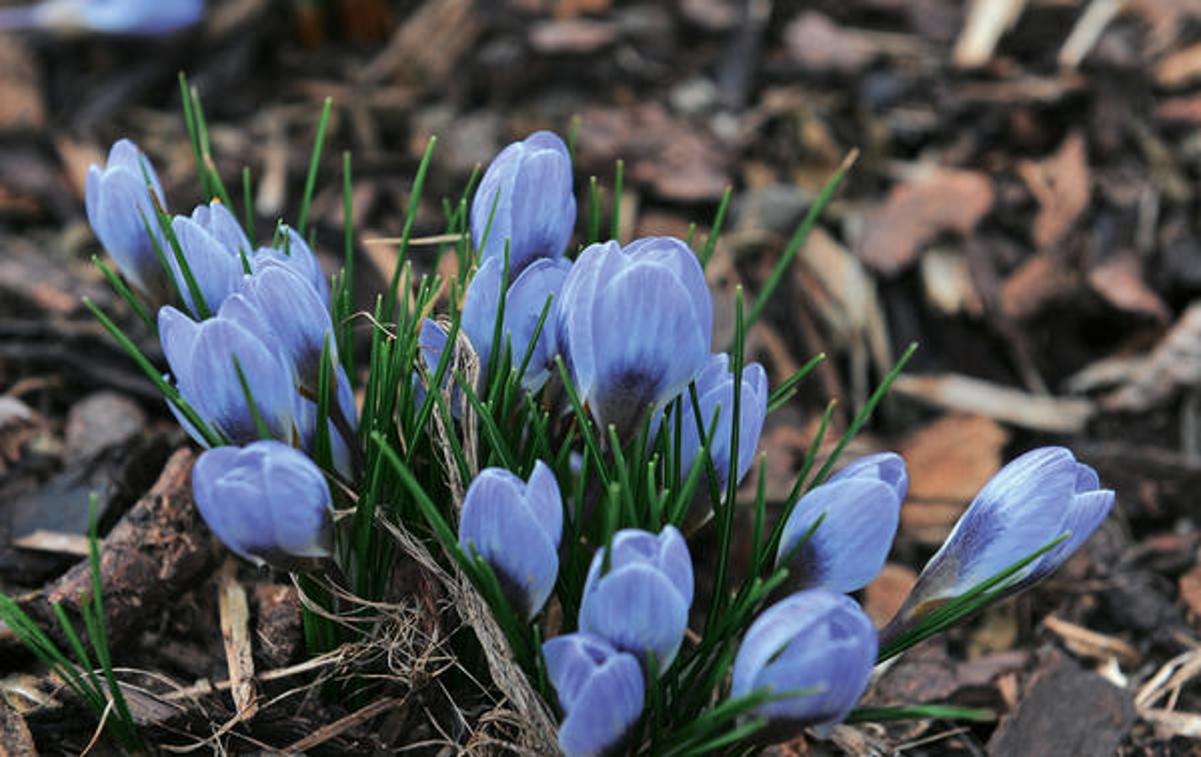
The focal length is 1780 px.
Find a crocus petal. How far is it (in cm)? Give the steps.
Location: (643, 345)
Opposite edges: (623, 437), (659, 269)
Apparent span = √((659 − 623)² + (437 − 269)²) = 172 px
True span ≈ 3.3 cm
Depth = focal length × true span / apparent span = 1780 × 3.3 / 172 = 34.2 cm
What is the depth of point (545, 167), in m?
0.372
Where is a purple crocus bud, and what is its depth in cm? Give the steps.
Location: (1011, 529)
Opposite edges: (881, 633), (1095, 471)
Apparent span = √((1095 − 881)² + (633 − 471)²) = 268 px
True span ≈ 5.3 cm
Depth = focal length × true span / apparent span = 1780 × 5.3 / 268 = 35.2 cm
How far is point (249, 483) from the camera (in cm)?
32.4
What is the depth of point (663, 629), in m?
0.325
